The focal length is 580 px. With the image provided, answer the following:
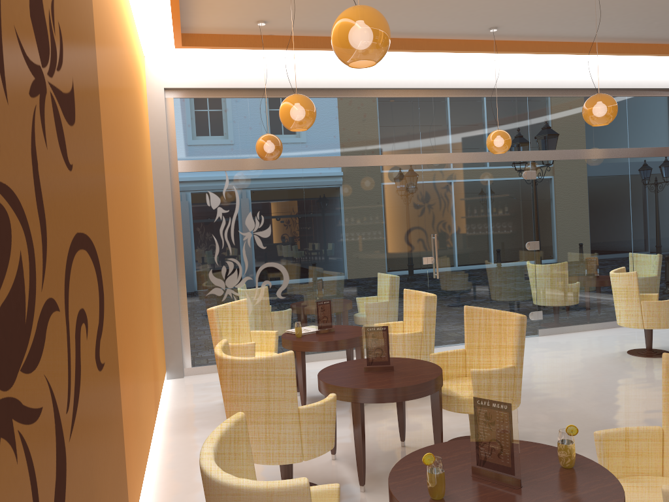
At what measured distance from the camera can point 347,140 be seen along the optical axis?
7556mm

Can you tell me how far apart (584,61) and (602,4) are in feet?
6.38

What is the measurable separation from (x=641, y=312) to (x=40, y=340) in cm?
664

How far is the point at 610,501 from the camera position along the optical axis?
80.2 inches

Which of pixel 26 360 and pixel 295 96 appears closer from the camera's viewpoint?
pixel 26 360

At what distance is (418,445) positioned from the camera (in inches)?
175

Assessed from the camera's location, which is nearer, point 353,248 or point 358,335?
point 358,335

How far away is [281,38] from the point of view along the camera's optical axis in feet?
22.3

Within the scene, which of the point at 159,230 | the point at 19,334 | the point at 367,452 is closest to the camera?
the point at 19,334

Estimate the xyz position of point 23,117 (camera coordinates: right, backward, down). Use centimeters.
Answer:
(-85, -157, -36)

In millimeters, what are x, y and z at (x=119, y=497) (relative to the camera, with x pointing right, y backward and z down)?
(-1033, -2780, 1183)

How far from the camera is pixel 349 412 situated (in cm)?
536

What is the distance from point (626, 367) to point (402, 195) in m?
3.36

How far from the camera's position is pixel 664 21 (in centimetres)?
712

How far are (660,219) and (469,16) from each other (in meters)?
4.57

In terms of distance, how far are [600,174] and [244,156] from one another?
516 cm

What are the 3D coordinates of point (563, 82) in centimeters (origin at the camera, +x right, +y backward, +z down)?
(324, -819, -239)

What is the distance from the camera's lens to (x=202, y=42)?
6.59 meters

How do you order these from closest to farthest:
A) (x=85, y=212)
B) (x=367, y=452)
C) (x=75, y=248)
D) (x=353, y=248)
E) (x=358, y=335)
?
(x=75, y=248) → (x=85, y=212) → (x=367, y=452) → (x=358, y=335) → (x=353, y=248)

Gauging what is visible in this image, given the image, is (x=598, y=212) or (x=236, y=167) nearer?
(x=236, y=167)

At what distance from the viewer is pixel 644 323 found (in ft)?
21.7

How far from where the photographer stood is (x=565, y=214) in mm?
8346

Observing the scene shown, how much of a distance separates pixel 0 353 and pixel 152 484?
3.12m
